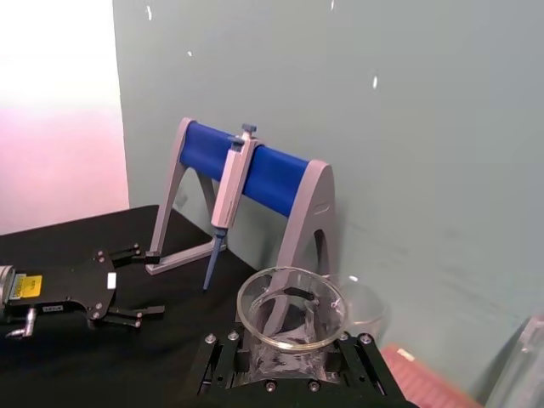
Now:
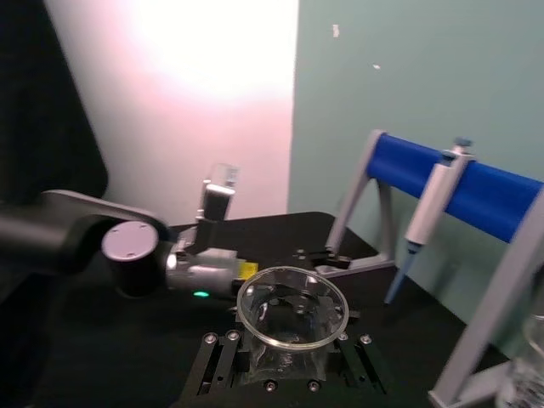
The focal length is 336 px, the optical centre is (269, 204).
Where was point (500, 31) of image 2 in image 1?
[278, 25]
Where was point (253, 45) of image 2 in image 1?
[58, 22]
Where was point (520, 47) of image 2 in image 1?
[293, 40]
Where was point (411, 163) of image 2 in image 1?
[215, 150]
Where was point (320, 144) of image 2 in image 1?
[151, 133]
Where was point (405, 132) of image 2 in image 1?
[220, 119]
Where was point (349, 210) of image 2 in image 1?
[170, 201]
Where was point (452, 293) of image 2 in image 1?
[273, 267]
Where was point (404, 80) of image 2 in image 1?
[213, 67]
